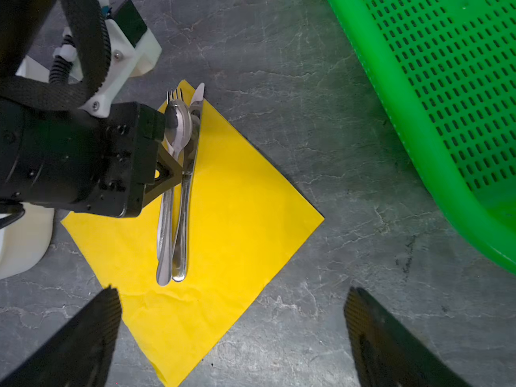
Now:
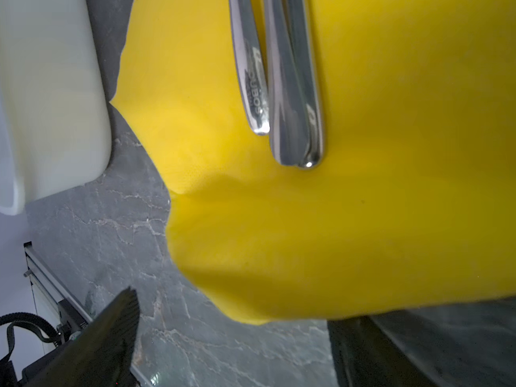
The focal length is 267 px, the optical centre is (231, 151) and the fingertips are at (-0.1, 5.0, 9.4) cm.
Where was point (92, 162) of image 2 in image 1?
[31, 260]
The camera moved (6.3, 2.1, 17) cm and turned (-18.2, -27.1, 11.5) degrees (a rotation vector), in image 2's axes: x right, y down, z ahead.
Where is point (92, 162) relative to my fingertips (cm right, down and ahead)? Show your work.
Same point in image 1: (31, 260)
Lens distortion: small
Without the rotation = (31, 260) rotated by (18.2, 27.1, -11.5) degrees = (204, 176)
Disparity in x = 204 - 92 = 112 px
Pixels from centre = 204 - 231 = -27 px
Depth = (focal length · move right - pixels from centre · move ahead) / disparity = (267 · 6.3 - (-27) · 17) / 112 = (1682.1 - (-459)) / 112 = 2141.1 / 112 = 19.1 cm
Right of the camera = (x - centre x) · depth / focal length = (92 - 231) · 19.1 / 267 = -9.9 cm
Down from the camera = (y - centre y) · depth / focal length = (162 - 151) · 19.1 / 267 = 0.8 cm
Offset = (right, down, depth) - fingertips = (-9.9, 0.8, 19.1) - (-0.1, 5.0, 9.4) = (-9.8, -4.2, 9.7) cm
Between the fingers? no
